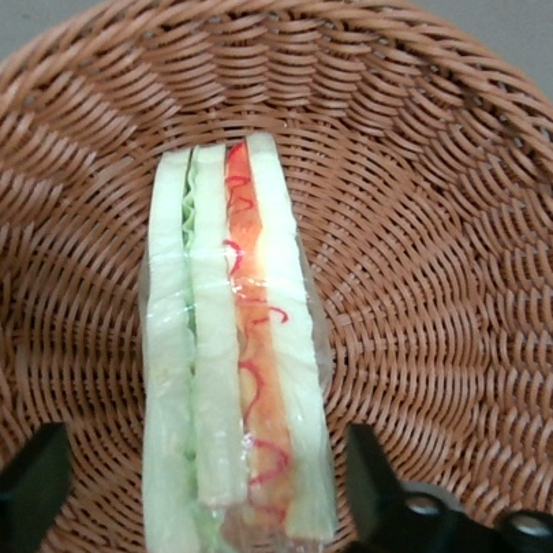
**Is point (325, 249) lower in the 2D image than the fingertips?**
no

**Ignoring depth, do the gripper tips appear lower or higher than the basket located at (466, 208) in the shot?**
lower

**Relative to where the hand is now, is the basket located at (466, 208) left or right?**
right

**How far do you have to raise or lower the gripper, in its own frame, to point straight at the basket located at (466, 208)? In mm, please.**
67 up

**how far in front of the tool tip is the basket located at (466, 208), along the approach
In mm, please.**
82

